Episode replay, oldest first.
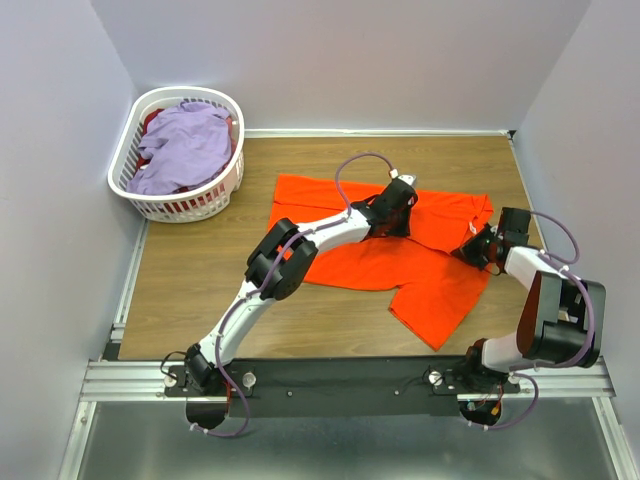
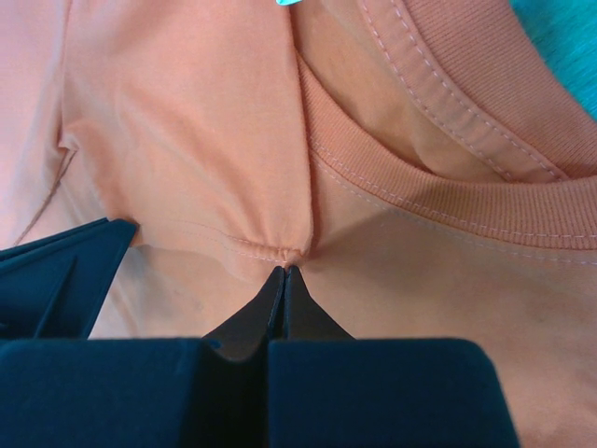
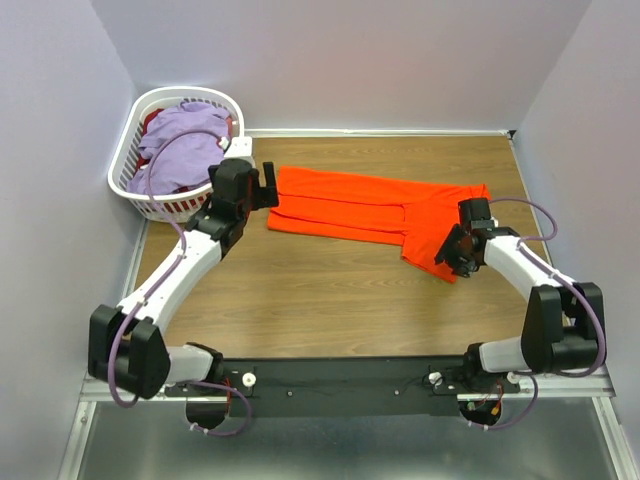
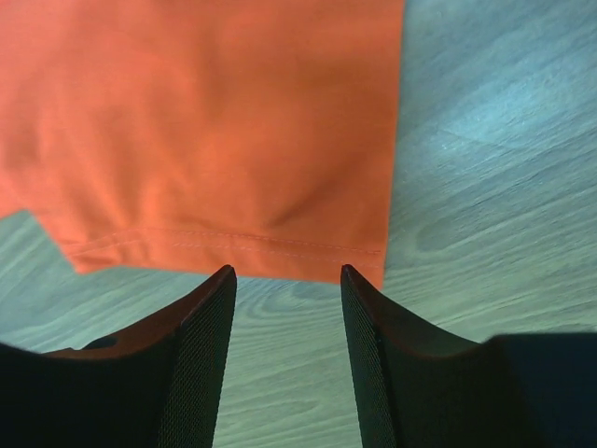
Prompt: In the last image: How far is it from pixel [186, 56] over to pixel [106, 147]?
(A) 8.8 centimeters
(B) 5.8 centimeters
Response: (B)

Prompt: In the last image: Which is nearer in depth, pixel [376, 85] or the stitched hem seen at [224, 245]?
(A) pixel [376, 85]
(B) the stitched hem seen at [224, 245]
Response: (A)

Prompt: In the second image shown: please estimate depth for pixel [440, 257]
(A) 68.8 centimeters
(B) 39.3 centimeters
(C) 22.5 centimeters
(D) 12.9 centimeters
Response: (D)

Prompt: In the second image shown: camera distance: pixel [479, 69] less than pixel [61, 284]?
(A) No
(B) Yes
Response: (B)

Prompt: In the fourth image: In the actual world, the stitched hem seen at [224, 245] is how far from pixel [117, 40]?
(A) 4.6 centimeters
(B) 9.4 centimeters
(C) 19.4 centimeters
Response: (B)

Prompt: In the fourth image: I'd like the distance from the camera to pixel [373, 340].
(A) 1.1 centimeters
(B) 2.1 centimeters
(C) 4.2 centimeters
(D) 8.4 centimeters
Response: (D)

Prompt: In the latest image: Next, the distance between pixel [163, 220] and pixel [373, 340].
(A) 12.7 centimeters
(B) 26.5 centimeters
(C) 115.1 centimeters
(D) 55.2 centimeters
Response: (A)

